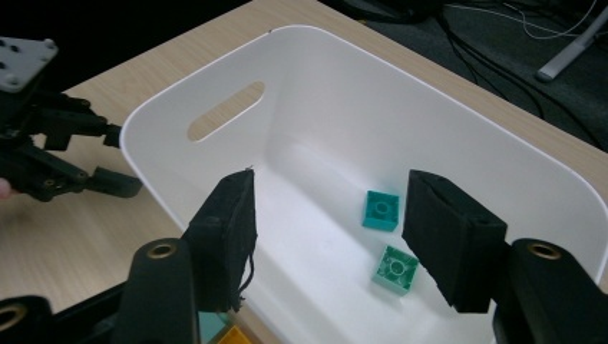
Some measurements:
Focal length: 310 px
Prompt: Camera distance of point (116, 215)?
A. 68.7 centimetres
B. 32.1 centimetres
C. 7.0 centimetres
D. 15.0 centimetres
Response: B.

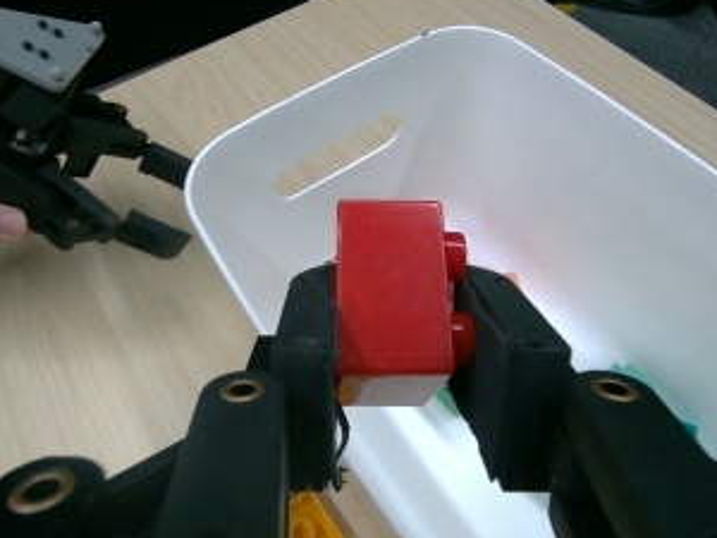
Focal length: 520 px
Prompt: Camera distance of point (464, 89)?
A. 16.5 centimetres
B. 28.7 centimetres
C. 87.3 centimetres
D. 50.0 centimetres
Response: B.

